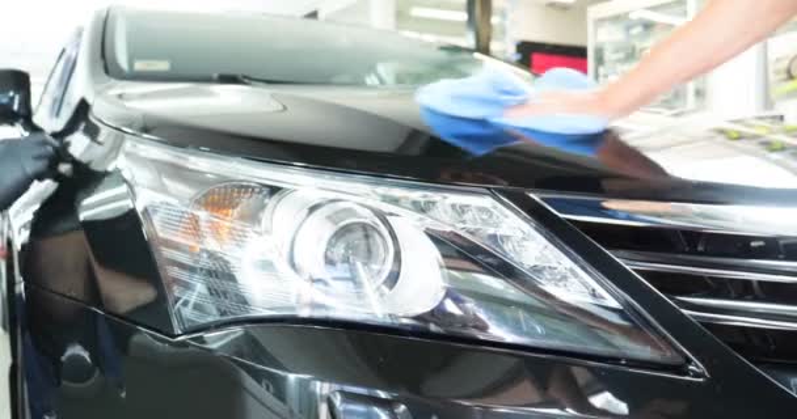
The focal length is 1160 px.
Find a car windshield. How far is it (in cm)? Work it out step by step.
Pixel: (274, 53)
Edges: (105, 45), (494, 60)
Span in the image = √((494 - 105)² + (60 - 45)²) = 389 px
Physical span ≈ 110.3 cm
Depth = focal length · physical span / span in the image = 1160 · 110.3 / 389 = 328.9 cm
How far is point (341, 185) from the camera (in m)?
2.045
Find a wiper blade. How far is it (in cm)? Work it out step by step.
Pixel: (248, 79)
Edges: (213, 77), (304, 83)
Span in the image = √((304 - 213)² + (83 - 77)²) = 91 px
Physical span ≈ 23.9 cm
Depth = focal length · physical span / span in the image = 1160 · 23.9 / 91 = 304.7 cm
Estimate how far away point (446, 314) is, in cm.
199.8
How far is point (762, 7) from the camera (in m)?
2.316
